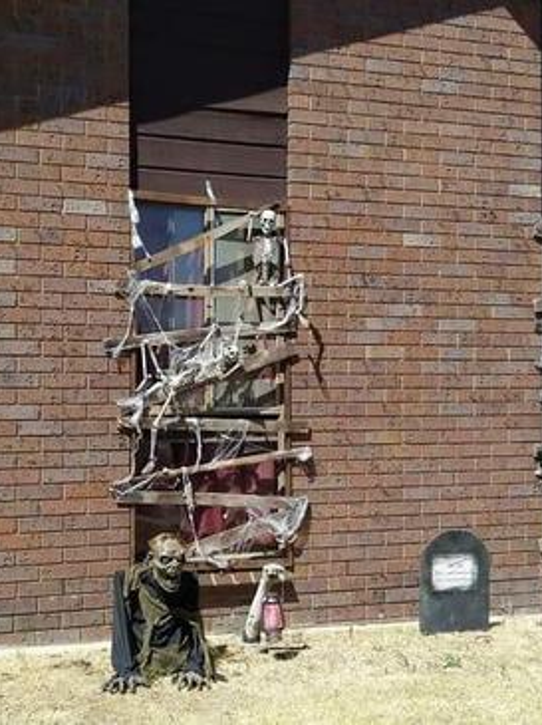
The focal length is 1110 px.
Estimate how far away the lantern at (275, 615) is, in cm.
694.1
